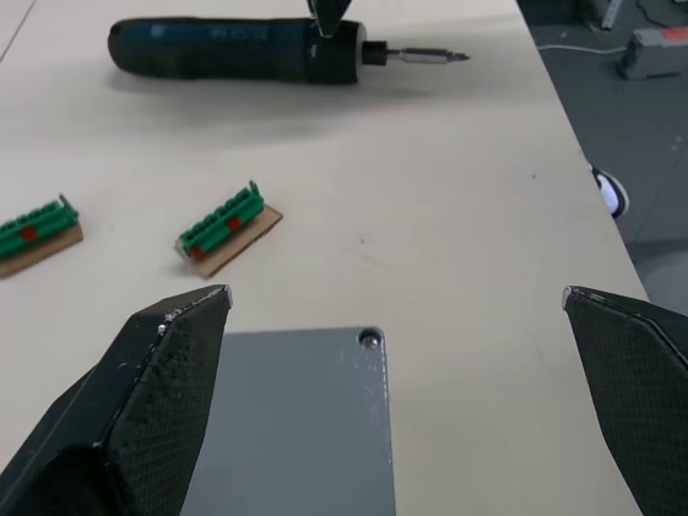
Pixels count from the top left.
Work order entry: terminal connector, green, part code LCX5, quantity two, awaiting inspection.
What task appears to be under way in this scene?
A gripper appears to be working over a grey panel on a table, possibly for an assembly task.

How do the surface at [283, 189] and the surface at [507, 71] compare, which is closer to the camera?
The surface at [283, 189]

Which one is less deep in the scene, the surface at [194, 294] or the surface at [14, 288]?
The surface at [194, 294]

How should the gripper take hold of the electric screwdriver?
By its dark handle, avoiding the pointed bit.

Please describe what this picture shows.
A pale tabletop holds a dark electric screwdriver, two green connector-like parts on brown bases and a grey panel, with black gripper fingers in the foreground.

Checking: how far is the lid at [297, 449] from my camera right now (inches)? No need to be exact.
5 inches

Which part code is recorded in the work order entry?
LCX5

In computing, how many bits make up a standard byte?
Eight bits

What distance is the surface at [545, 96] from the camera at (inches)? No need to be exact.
12 inches

